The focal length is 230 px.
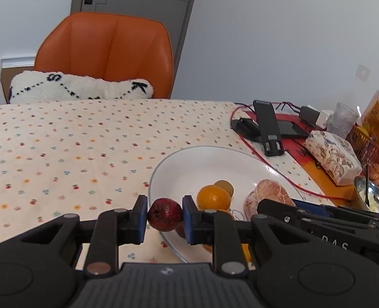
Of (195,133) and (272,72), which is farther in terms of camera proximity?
(272,72)

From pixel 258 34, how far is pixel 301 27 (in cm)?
27.6

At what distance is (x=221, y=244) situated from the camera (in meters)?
0.078

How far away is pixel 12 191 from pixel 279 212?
0.284 meters

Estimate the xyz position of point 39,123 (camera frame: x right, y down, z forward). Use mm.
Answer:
(-250, -49, 324)

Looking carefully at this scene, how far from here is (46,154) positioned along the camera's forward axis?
0.275 metres

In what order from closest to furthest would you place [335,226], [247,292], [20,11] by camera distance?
[247,292], [335,226], [20,11]

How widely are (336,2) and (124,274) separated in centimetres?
109.2

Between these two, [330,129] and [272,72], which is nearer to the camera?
[330,129]

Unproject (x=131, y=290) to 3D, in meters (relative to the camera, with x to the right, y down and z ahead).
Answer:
(-0.014, 0.035, 0.050)

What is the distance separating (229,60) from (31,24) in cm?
131.2

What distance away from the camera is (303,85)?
0.904 metres

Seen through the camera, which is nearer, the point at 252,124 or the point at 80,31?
the point at 252,124

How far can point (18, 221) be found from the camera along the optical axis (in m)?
0.184

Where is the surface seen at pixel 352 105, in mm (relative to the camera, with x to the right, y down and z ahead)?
(639, -179, 715)

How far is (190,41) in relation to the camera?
5.252 ft

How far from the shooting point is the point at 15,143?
27.0cm

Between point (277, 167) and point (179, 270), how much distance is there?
1.258 feet

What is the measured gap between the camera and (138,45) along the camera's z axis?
0.676 m

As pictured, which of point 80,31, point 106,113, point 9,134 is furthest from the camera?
point 80,31

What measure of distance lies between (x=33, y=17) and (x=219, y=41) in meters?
1.247

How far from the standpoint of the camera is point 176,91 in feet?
6.067

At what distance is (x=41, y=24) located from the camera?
43.23 inches
